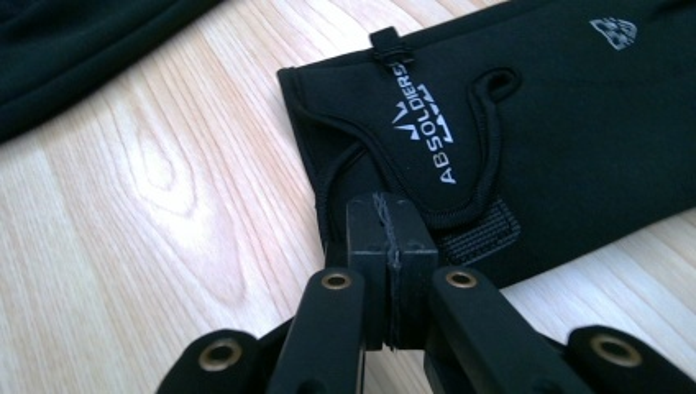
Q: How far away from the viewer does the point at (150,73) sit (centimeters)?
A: The depth is 15 cm.
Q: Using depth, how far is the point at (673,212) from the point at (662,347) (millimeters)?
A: Around 39 mm, point to point.
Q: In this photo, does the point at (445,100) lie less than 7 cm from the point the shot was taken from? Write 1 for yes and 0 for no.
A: 0
